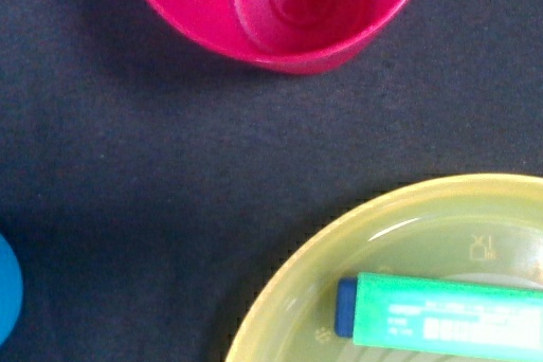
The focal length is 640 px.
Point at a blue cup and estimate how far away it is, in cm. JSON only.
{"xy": [5, 291], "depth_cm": 21.7}
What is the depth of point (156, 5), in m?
0.151
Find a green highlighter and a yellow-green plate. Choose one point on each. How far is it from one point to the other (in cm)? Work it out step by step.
Green highlighter: at (467, 321), depth ≈ 21.7 cm
Yellow-green plate: at (318, 301), depth ≈ 23.1 cm
Difference across the image ≈ 5.1 cm
Depth difference = 23.1 - 21.7 = 1.4 cm
Straight-line distance = √(difference across the image² + depth difference²) = √(5.1² + 1.4²) = 5.3 cm
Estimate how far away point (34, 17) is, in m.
0.235
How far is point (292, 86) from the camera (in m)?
0.235
